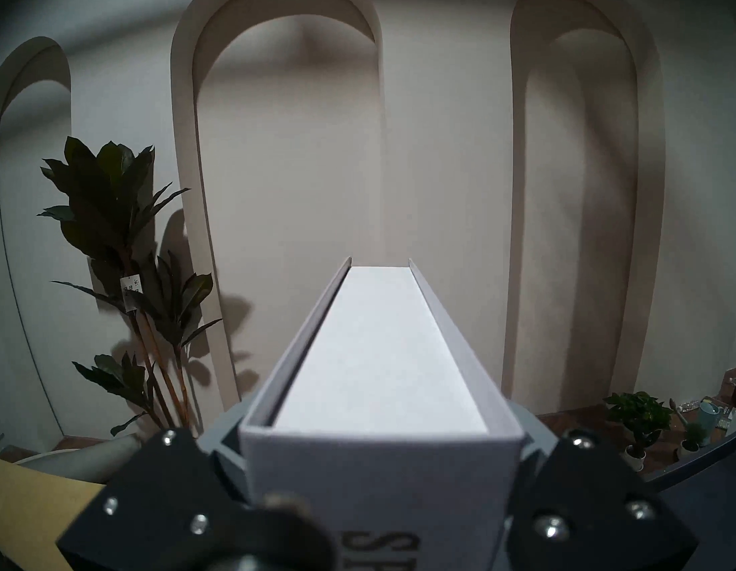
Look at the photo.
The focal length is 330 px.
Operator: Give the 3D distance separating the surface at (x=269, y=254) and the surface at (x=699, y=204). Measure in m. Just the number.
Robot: 2.11
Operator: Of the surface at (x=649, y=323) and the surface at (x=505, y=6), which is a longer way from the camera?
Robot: surface at (x=649, y=323)
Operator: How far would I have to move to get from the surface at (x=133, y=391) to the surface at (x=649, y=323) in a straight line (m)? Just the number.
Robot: 2.32
